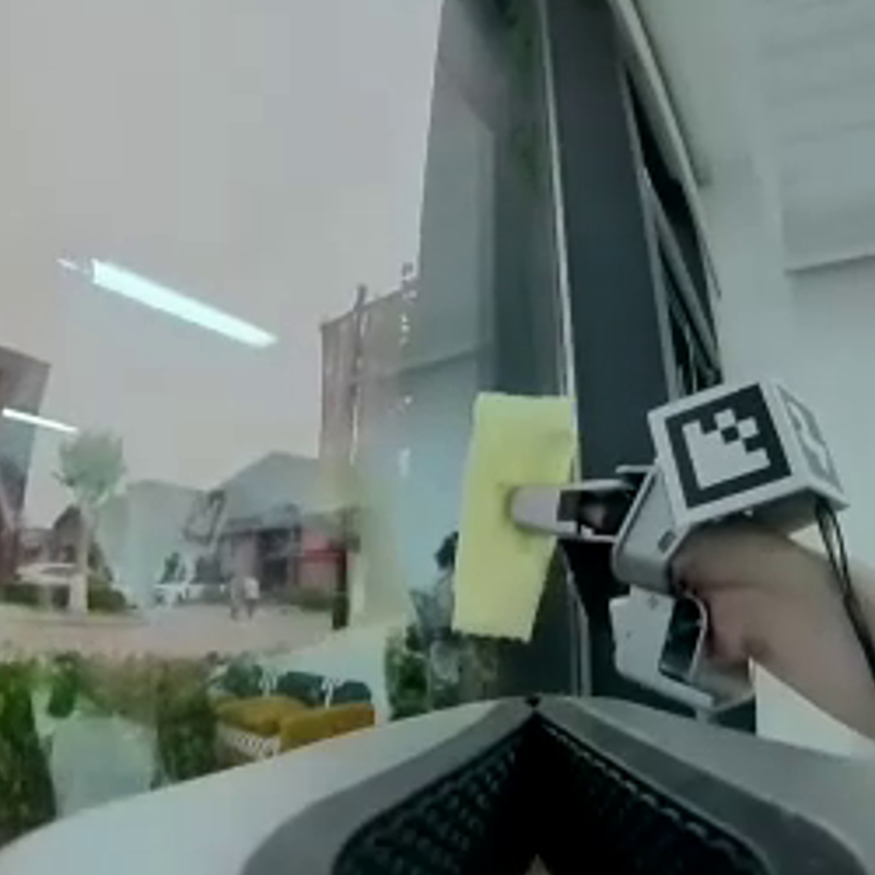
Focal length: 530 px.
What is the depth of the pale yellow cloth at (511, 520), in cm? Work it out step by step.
True size ≈ 16.0 cm
Opposite edges: (493, 635), (531, 396)
Size in pixels = sqrt((531 - 493)^2 + (635 - 396)^2) = 242 px
Distance = focal length * true size / size in pixels = 530 * 16.0 / 242 = 35.0 cm
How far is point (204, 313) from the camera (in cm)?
41.7
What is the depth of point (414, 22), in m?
0.715
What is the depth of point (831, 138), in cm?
176.3
